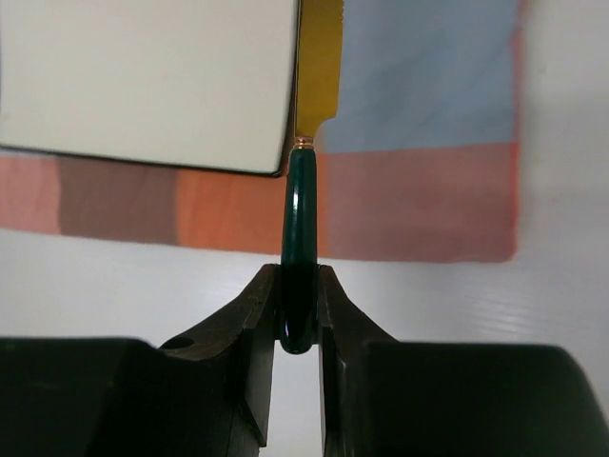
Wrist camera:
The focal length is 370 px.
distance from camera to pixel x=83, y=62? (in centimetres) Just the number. 24.5
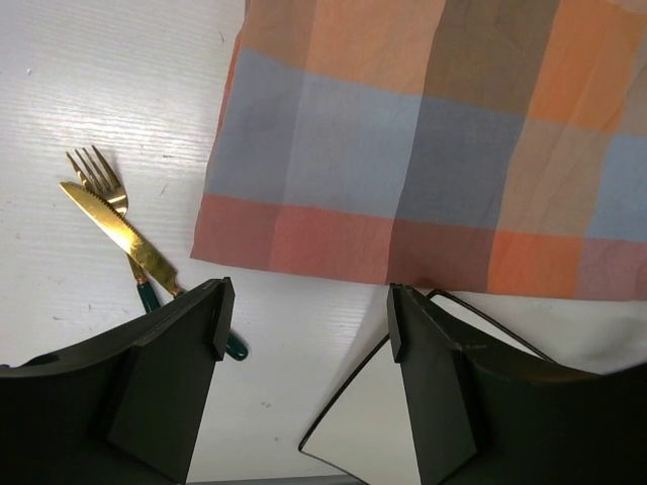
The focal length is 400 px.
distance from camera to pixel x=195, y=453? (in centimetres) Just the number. 36.5
